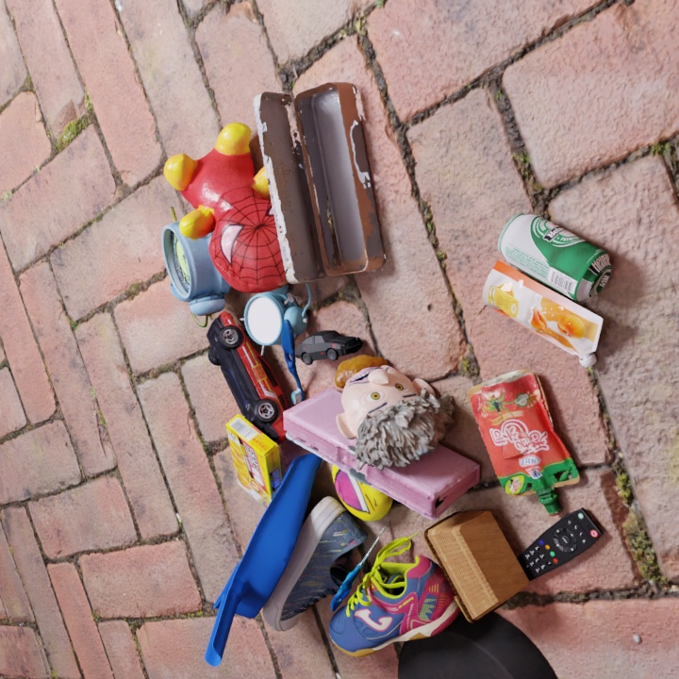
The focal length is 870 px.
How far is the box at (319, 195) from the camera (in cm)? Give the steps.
Edge pixels: (307, 89), (336, 276)
Real size across the line of sight ≈ 21.4 cm
Size in the image = √((336 − 307)² + (276 − 89)²) = 189 px
Depth = focal length × real size ÷ size in the image = 870 × 21.4 ÷ 189 = 98.5 cm
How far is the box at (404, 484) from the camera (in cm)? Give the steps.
Edge pixels: (290, 408), (461, 496)
Real size across the line of sight ≈ 22.3 cm
Size in the image = √((461 − 290)² + (496 − 408)²) = 192 px
Depth = focal length × real size ÷ size in the image = 870 × 22.3 ÷ 192 = 101.0 cm
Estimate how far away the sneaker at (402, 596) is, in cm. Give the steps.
Edge pixels: (345, 653), (435, 563)
Real size across the line of sight ≈ 15.5 cm
Size in the image = √((435 − 345)² + (653 − 563)²) = 127 px
Depth = focal length × real size ÷ size in the image = 870 × 15.5 ÷ 127 = 106.2 cm
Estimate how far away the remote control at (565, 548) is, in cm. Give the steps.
Edge pixels: (523, 570), (599, 522)
Real size across the line of sight ≈ 9.4 cm
Size in the image = √((599 − 523)² + (570 − 522)²) = 90 px
Depth = focal length × real size ÷ size in the image = 870 × 9.4 ÷ 90 = 90.9 cm
